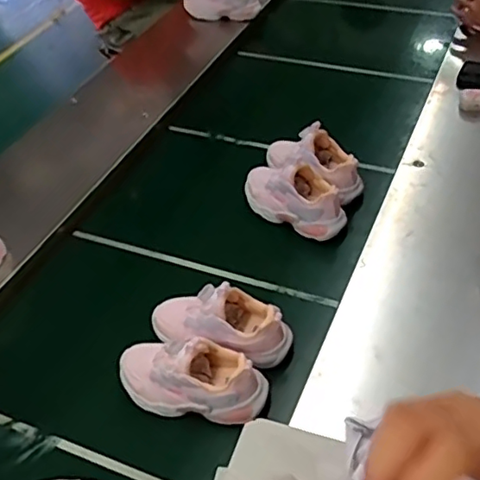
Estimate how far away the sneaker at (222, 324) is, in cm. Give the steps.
Opposite edges: (156, 306), (292, 344)
True span parallel to the image plane ≈ 19.0 cm
Span in the image = √((292 − 156)² + (344 − 306)²) = 141 px
Focal length ≈ 560 px
Distance from the camera = focal length × true span / span in the image = 560 × 19.0 / 141 = 75.5 cm
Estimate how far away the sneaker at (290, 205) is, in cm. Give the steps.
Opposite edges: (246, 176), (347, 220)
True span parallel to the image plane ≈ 18.1 cm
Span in the image = √((347 − 246)² + (220 − 176)²) = 110 px
Distance from the camera = focal length × true span / span in the image = 560 × 18.1 / 110 = 92.1 cm
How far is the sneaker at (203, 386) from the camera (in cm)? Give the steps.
Opposite edges: (119, 368), (269, 388)
True span parallel to the image plane ≈ 18.9 cm
Span in the image = √((269 − 119)² + (388 − 368)²) = 151 px
Distance from the camera = focal length × true span / span in the image = 560 × 18.9 / 151 = 70.1 cm
